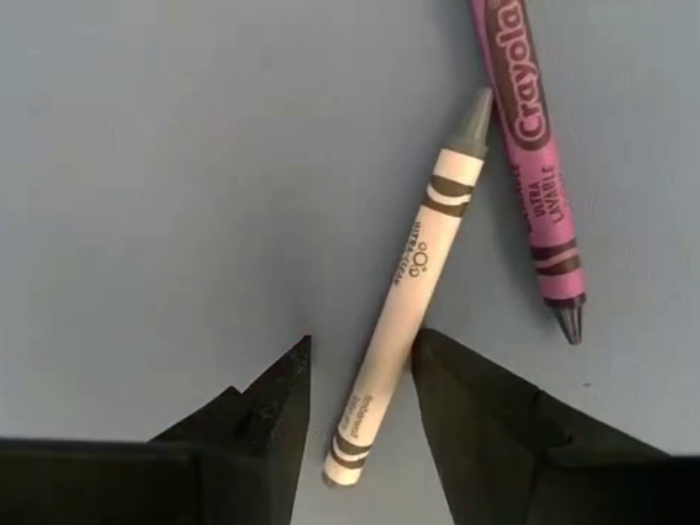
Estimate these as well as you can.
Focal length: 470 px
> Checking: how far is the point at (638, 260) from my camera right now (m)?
roughly 0.108m
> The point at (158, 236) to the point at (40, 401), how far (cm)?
roughly 5.1cm
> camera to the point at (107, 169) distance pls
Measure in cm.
roughly 9.2cm
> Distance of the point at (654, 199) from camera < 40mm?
no
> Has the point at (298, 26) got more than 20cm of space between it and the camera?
no
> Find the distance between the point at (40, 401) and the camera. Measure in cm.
roughly 10.6cm
